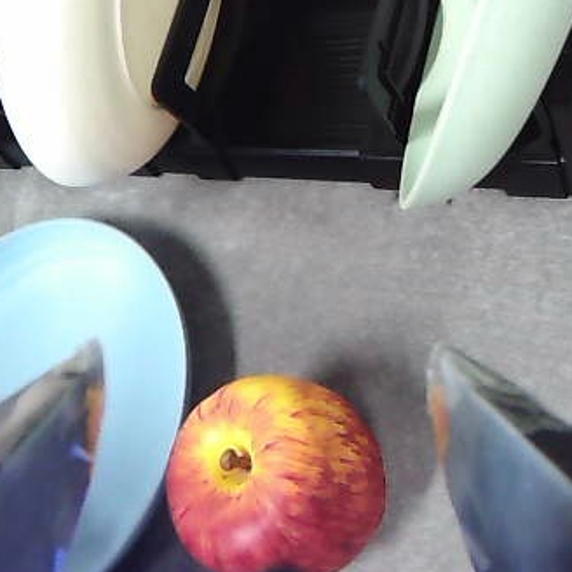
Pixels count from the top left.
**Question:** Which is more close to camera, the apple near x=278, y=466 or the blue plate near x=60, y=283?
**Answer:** apple

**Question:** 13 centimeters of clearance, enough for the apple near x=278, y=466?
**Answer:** yes

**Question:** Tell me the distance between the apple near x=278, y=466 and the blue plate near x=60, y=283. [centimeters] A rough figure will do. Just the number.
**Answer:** 22

